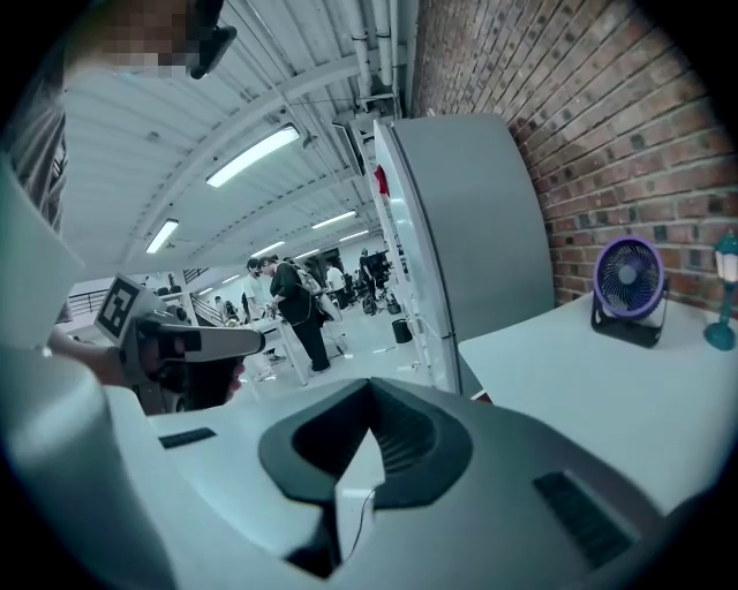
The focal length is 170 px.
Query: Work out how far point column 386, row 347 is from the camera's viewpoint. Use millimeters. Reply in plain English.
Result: Seen from the camera, point column 386, row 347 lies at a depth of 2078 mm.
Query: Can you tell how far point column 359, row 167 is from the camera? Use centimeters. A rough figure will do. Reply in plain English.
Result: Point column 359, row 167 lies at roughly 234 cm from the camera.
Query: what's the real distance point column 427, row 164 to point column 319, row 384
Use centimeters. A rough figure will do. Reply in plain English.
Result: The segment joining point column 427, row 164 and point column 319, row 384 has a length of 192 cm.
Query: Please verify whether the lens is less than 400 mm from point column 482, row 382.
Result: yes
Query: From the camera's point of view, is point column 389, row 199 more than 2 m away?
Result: no
